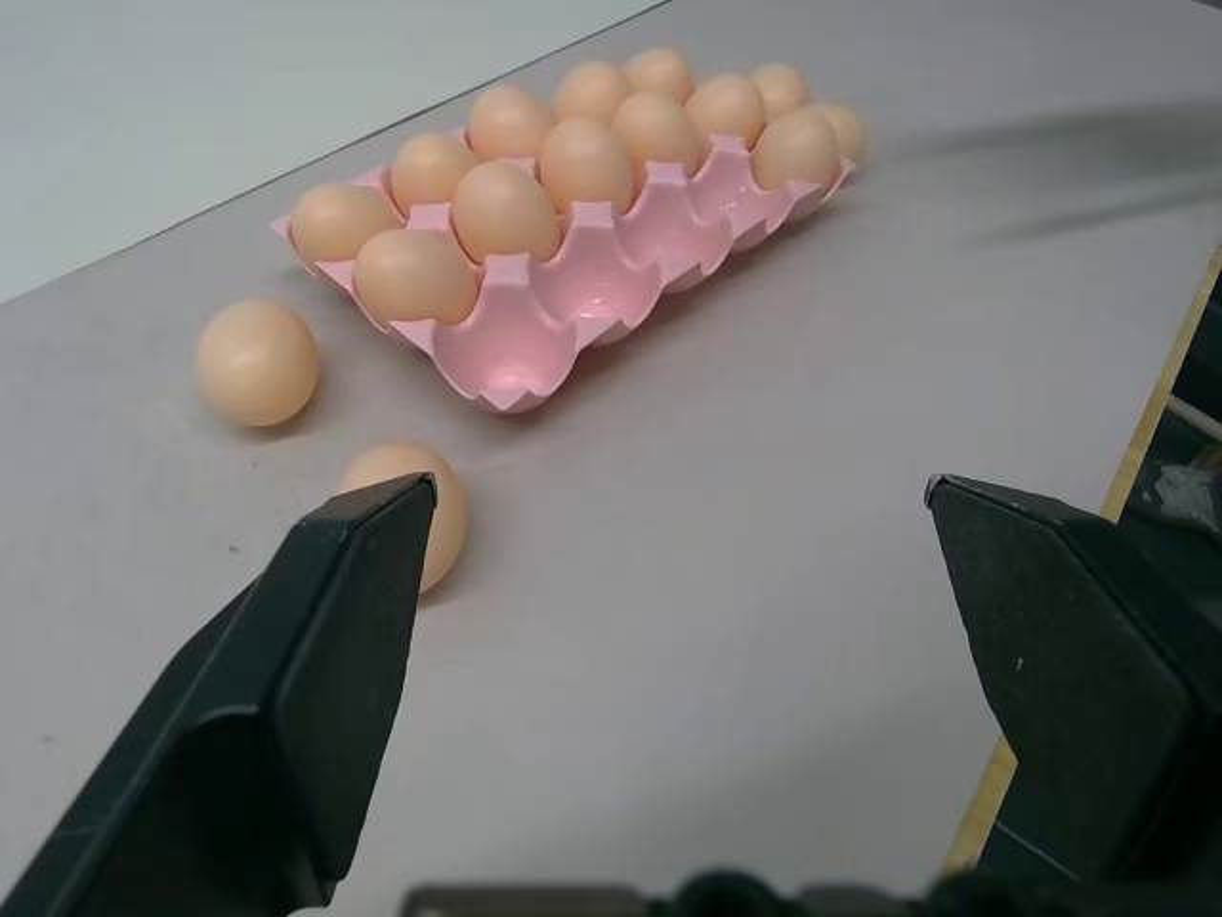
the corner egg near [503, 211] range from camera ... 27.6 centimeters
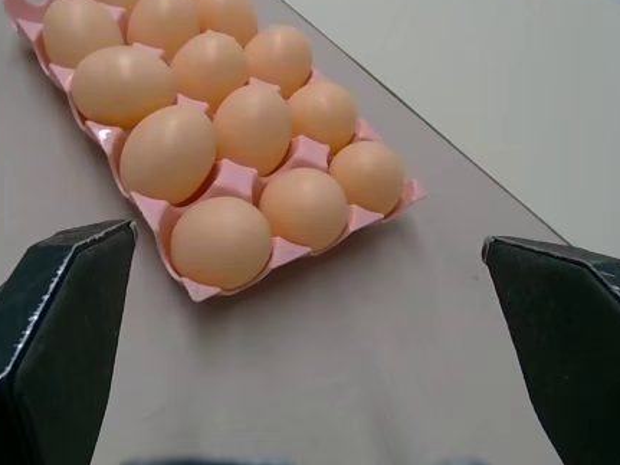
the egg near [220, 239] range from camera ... 22.8 centimeters
